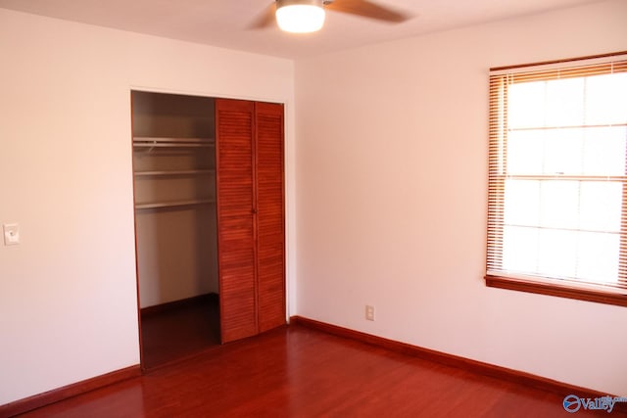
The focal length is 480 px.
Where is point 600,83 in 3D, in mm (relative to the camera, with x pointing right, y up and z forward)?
(1721, 753, 2885)

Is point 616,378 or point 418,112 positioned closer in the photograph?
point 616,378

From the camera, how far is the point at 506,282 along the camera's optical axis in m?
3.30

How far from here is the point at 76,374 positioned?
323cm

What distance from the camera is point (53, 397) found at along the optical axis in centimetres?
311

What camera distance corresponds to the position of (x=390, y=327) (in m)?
3.96

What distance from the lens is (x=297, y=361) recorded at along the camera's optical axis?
12.3 ft

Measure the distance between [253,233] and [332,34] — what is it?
1800 millimetres

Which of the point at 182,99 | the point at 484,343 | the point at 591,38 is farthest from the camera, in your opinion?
the point at 182,99

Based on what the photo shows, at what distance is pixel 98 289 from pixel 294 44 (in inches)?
92.7

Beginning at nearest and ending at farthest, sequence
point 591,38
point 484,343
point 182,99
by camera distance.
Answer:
point 591,38 < point 484,343 < point 182,99

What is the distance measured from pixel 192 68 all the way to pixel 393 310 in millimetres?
2518

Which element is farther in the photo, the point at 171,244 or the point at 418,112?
the point at 171,244

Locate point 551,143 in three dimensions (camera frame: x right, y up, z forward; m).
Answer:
(1.53, 0.42, 3.09)

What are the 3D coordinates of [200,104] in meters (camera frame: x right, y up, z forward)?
(-1.20, 1.11, 5.07)

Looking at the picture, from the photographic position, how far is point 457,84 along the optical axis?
3465 millimetres

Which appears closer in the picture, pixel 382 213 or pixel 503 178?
pixel 503 178

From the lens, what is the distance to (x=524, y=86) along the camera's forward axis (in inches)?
125

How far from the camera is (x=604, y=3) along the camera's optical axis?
9.29ft

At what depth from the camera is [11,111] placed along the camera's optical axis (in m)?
2.90

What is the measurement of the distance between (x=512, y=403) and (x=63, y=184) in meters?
3.20

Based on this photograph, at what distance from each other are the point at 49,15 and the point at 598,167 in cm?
350

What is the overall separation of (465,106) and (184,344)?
9.72 feet
